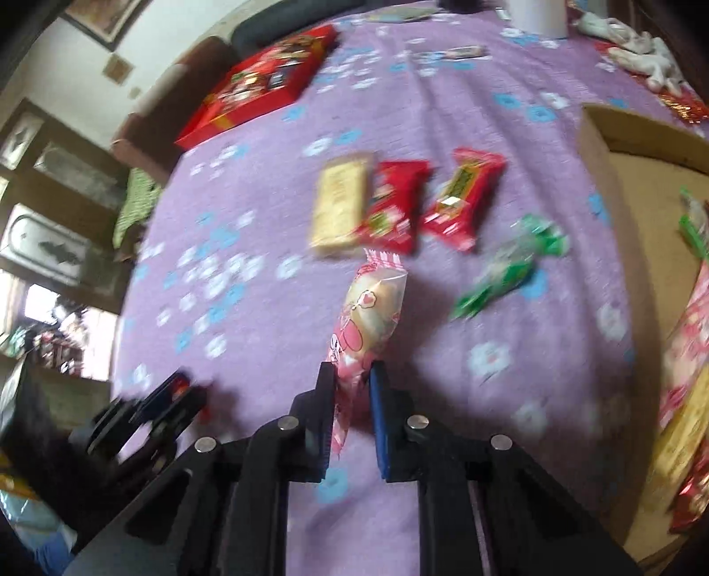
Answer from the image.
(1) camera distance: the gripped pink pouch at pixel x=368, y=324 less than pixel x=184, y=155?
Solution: yes
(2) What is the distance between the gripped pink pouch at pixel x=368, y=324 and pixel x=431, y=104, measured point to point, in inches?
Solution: Looks like 7.6 inches.
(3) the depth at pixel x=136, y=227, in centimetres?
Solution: 138.7 centimetres.
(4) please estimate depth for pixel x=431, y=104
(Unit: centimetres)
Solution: The depth is 17.9 centimetres.
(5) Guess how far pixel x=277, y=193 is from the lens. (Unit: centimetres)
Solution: Roughly 22.5 centimetres.
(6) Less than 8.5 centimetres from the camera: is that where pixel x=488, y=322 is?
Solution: no
